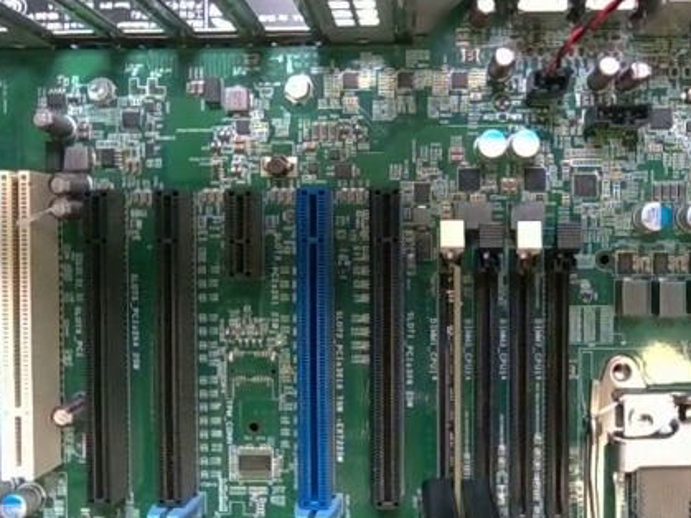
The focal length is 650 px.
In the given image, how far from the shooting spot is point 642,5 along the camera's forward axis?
0.552ft

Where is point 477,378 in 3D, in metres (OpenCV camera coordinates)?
(0.038, 0.035, 0.186)

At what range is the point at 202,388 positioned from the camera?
197 millimetres

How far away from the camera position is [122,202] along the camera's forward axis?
0.197 metres

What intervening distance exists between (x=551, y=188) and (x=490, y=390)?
0.200ft

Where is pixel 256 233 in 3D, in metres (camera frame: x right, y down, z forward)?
(-0.025, -0.007, 0.191)

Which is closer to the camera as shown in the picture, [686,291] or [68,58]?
[686,291]

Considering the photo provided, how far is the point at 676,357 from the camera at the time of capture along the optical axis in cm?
18.0

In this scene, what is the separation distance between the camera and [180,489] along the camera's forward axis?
0.193m

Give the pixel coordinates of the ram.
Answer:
[457,380]

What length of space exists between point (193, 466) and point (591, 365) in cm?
12.1

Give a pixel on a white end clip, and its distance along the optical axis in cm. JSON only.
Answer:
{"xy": [454, 235], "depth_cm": 16.9}

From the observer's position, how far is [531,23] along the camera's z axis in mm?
179

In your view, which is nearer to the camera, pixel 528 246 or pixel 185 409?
pixel 528 246

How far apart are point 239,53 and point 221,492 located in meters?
0.130

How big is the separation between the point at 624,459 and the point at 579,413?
0.69 inches

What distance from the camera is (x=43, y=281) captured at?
193 mm

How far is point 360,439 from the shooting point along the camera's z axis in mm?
191
